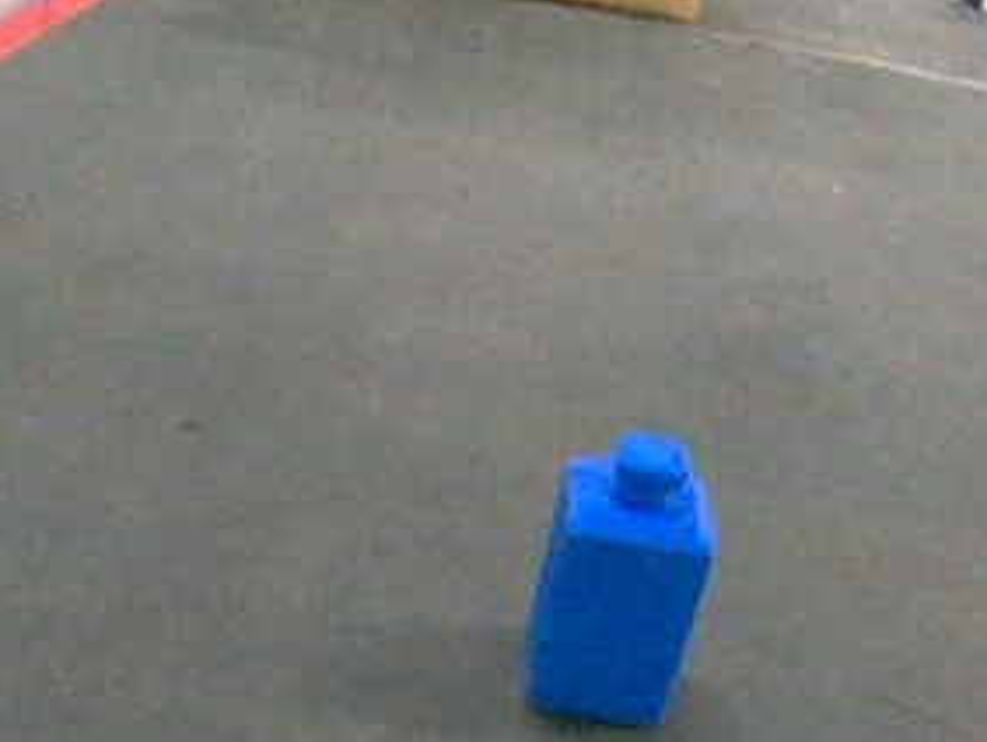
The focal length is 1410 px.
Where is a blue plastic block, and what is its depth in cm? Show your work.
Pixel: (635, 537)
Edge pixels: (589, 717), (658, 438)
Span in pixels = √((658 − 589)² + (717 − 438)²) = 287 px
Physical span ≈ 9.4 cm
Depth = focal length × physical span ÷ span in pixels = 1410 × 9.4 ÷ 287 = 46.2 cm
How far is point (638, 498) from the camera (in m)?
0.432
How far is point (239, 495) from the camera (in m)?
0.557
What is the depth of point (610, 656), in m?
0.447
